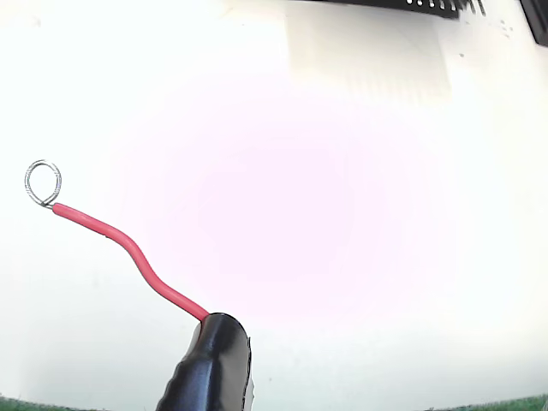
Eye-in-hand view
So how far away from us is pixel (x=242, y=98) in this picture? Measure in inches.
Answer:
11.4 inches.
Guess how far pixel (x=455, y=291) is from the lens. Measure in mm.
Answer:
259 millimeters.
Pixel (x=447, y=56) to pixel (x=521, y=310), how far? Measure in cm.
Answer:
15.3 centimeters.
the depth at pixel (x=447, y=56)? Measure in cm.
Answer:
32.3 centimeters.
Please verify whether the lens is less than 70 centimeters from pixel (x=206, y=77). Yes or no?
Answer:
Yes.
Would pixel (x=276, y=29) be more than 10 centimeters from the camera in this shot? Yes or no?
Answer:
Yes.
